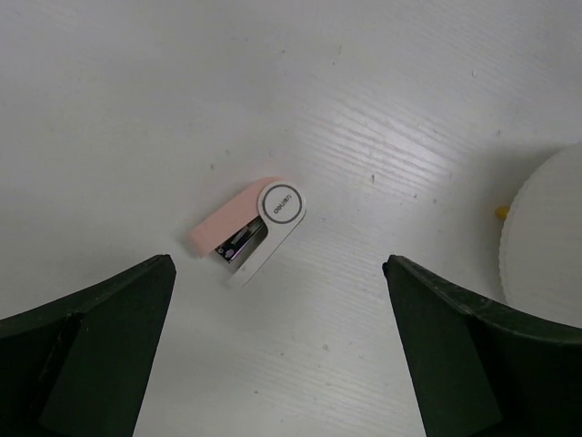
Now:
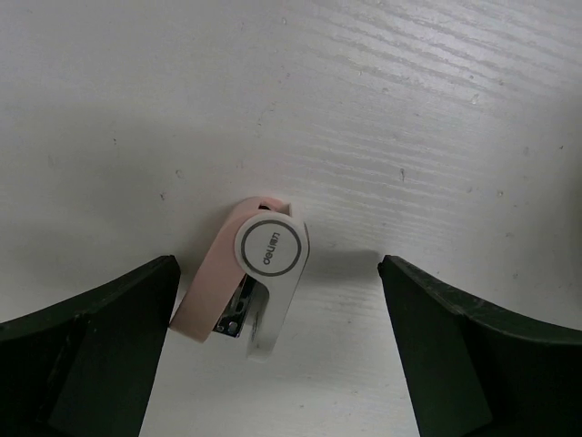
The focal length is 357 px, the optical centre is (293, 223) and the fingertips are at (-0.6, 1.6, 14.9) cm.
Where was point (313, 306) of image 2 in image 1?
[294, 253]
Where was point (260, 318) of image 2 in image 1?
[251, 253]
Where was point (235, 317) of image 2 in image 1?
[234, 246]
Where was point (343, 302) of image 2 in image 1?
[316, 255]
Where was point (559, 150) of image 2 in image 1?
[471, 178]
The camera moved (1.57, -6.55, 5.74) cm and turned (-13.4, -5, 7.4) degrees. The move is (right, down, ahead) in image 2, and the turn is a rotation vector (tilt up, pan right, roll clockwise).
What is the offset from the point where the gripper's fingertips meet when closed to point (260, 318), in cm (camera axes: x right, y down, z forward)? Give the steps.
Same point in image 1: (251, 253)
Lens distortion: small
Without the rotation = (251, 253) rotated by (13.4, 5, -7.4) degrees = (281, 172)
Parallax in y = 172 - 318 = -146 px
Pixels from centre = 172 - 223 = -51 px
Depth = (focal length * move down - pixels from centre * move ahead) / parallax = (357 * (-6.55) - (-51) * 5.74) / (-146) = (-2338.35 - (-292.74)) / (-146) = -2045.61 / (-146) = 14.0 cm
Right of the camera = (x - centre x) * depth / focal length = (260 - 293) * 14.0 / 357 = -1.3 cm
Down from the camera = (y - centre y) * depth / focal length = (318 - 223) * 14.0 / 357 = 3.7 cm
Offset = (right, down, depth) - fingertips = (-1.3, 3.7, 14.0) - (-0.6, 1.6, 14.9) = (-0.7, 2.1, -0.9) cm
Is that point where the fingertips would close? yes
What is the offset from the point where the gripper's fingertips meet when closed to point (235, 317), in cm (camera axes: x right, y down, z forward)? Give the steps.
Same point in image 1: (234, 246)
Lens distortion: small
Without the rotation = (234, 246) rotated by (13.4, 5, -7.4) degrees = (263, 168)
Parallax in y = 168 - 317 = -149 px
Pixels from centre = 168 - 223 = -55 px
Depth = (focal length * move down - pixels from centre * move ahead) / parallax = (357 * (-6.55) - (-55) * 5.74) / (-149) = (-2338.35 - (-315.7)) / (-149) = -2022.65 / (-149) = 13.6 cm
Right of the camera = (x - centre x) * depth / focal length = (235 - 293) * 13.6 / 357 = -2.2 cm
Down from the camera = (y - centre y) * depth / focal length = (317 - 223) * 13.6 / 357 = 3.6 cm
Offset = (right, down, depth) - fingertips = (-2.2, 3.6, 13.6) - (-0.6, 1.6, 14.9) = (-1.6, 2.0, -1.3) cm
Is that point where the fingertips would close? yes
